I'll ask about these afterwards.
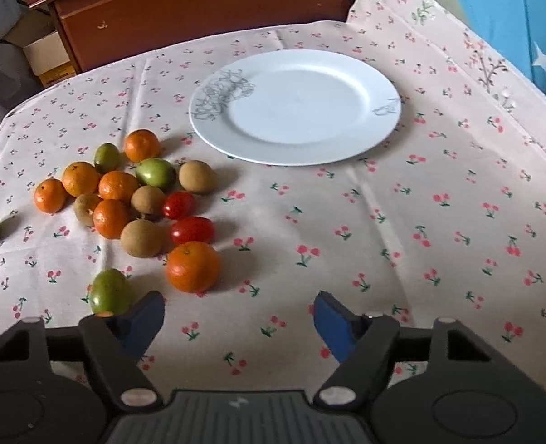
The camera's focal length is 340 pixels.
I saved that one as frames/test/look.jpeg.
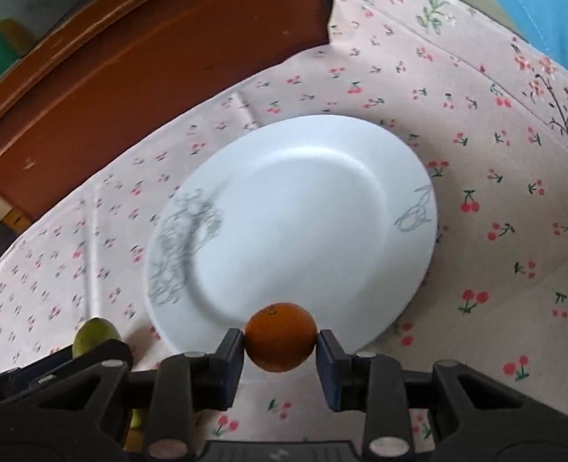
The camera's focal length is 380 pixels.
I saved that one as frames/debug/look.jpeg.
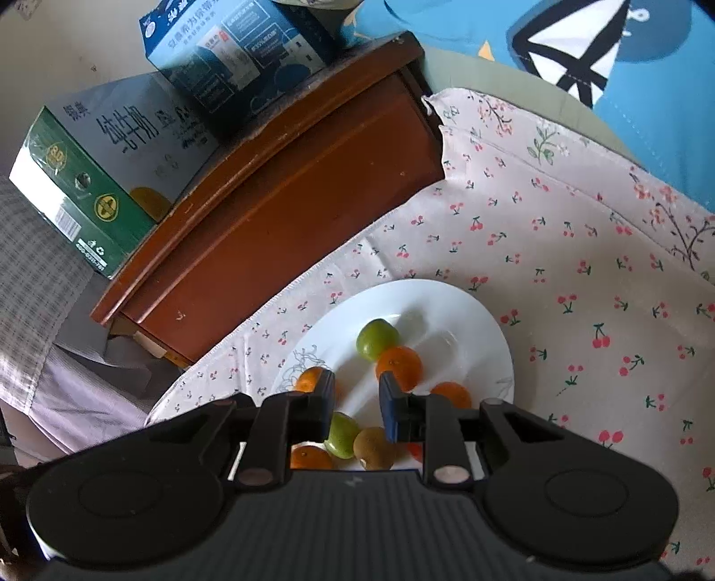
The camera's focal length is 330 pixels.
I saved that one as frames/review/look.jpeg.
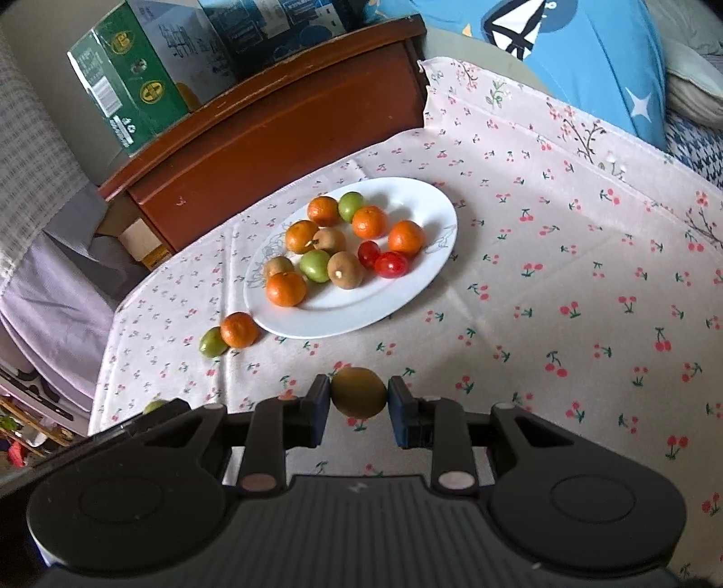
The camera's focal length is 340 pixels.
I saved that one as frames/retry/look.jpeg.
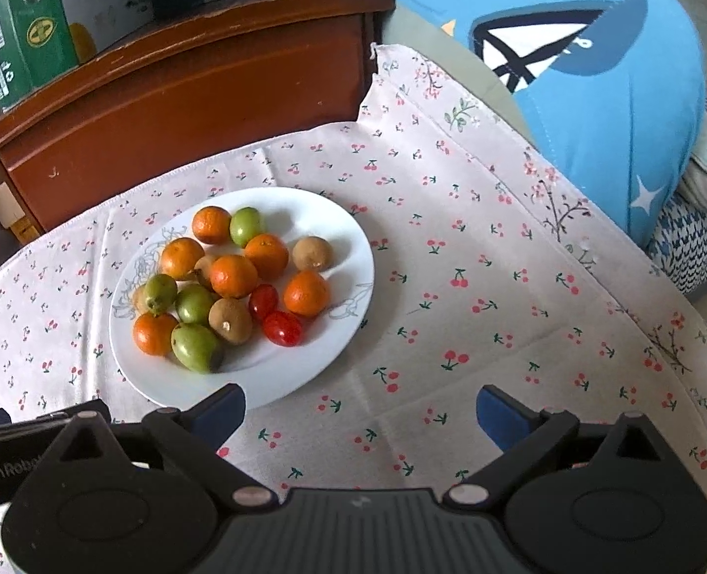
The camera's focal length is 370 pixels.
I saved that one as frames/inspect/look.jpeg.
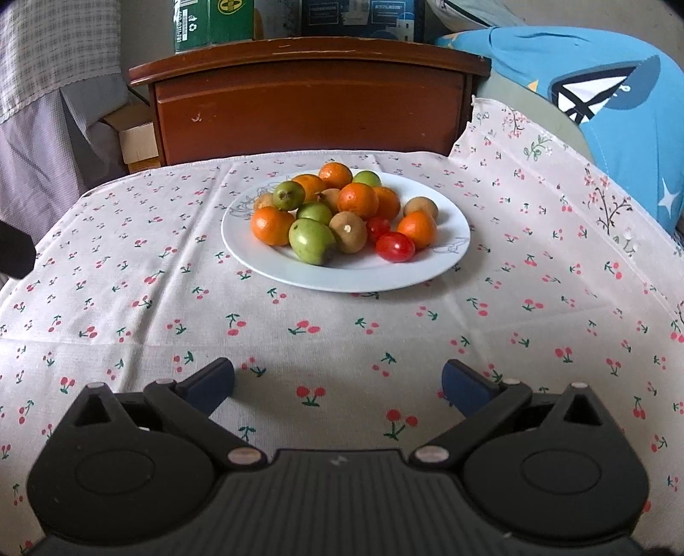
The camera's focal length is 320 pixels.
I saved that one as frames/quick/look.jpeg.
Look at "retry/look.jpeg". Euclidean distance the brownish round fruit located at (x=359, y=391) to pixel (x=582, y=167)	244 millimetres
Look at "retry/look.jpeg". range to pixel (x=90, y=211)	529 millimetres
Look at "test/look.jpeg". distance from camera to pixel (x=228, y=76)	354 millimetres
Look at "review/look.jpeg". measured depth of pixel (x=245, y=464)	60 millimetres
